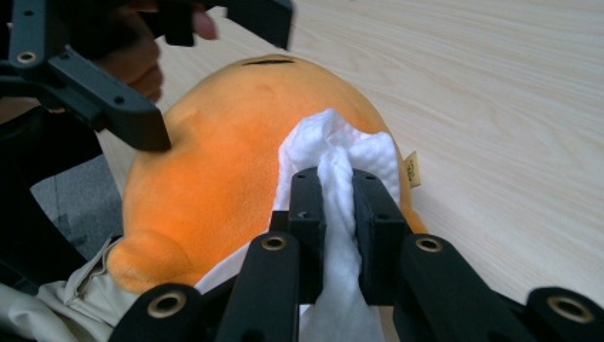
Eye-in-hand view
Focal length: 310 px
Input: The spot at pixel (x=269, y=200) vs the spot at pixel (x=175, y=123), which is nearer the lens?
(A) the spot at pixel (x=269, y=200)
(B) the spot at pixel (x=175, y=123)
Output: A
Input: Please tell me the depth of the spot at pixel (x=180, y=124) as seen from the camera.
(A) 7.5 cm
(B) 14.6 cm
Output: B
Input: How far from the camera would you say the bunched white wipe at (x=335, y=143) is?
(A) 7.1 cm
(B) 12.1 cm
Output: B
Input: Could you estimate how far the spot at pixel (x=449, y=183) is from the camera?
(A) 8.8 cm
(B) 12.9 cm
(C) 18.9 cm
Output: C
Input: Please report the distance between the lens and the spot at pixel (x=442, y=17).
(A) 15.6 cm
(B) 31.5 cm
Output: B
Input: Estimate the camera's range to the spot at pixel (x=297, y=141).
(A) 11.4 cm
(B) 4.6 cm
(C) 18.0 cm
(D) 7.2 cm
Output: A
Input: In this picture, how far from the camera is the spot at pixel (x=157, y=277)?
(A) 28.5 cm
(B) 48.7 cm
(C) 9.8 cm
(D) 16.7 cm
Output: C
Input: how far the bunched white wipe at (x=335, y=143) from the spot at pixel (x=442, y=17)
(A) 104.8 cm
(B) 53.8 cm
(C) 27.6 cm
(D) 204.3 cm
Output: C
